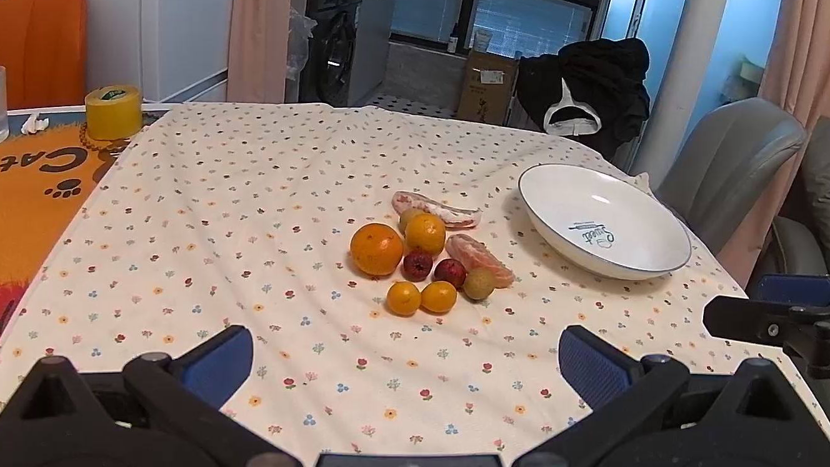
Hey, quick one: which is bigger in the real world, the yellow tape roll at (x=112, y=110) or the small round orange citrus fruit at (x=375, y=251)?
yellow tape roll
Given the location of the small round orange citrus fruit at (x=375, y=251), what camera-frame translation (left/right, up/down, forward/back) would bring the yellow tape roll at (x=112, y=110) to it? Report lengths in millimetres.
344 right, 161 down, 121 back
